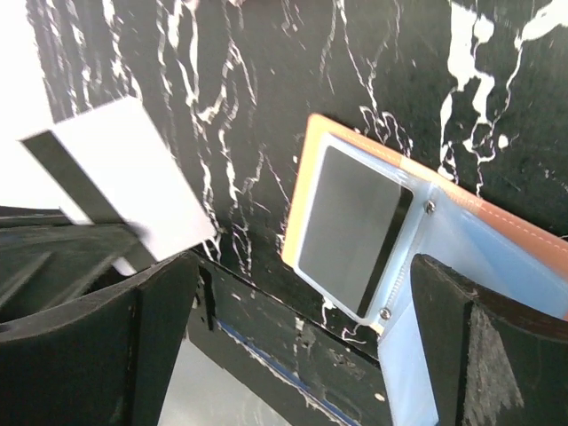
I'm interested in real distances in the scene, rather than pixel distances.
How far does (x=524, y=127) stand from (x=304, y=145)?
0.113 meters

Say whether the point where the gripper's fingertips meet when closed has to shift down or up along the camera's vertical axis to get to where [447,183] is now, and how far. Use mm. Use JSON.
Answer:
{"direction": "up", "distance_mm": 32}

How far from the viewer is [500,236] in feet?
0.508

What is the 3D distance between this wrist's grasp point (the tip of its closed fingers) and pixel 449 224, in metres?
0.072

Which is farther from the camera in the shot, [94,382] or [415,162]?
[415,162]

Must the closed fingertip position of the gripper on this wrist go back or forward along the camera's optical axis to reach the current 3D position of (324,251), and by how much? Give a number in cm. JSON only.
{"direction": "forward", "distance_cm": 7.3}

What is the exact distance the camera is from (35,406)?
0.069m

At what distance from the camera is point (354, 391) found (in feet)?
0.863

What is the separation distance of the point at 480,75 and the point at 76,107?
47.7 cm

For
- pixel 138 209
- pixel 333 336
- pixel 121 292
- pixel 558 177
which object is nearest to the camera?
pixel 121 292

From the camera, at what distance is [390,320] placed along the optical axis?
0.674 ft

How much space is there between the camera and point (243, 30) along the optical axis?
236 mm

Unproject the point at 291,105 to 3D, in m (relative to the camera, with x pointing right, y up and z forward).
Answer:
(0.005, 0.062, 0.224)

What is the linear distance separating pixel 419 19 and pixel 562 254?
0.111 metres

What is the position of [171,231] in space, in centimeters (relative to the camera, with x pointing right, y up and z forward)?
(-5.7, -0.9, 20.4)

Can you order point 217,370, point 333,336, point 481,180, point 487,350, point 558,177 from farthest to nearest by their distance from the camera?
point 217,370 > point 333,336 > point 481,180 > point 558,177 > point 487,350

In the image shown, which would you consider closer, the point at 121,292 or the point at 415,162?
the point at 121,292

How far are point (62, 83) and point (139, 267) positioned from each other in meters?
0.394

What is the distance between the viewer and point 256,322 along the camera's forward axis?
333 mm

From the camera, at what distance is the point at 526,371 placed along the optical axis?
0.064 m

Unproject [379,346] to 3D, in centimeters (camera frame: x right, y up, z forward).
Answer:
(5.7, -7.9, 22.3)

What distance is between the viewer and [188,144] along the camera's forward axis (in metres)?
0.321

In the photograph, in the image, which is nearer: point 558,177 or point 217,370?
point 558,177

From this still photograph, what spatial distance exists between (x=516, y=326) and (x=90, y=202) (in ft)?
0.575

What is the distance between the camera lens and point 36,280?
186 mm

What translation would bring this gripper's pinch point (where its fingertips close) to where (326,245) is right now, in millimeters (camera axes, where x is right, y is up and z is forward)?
(18, 1, 70)

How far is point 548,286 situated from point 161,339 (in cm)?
14.5
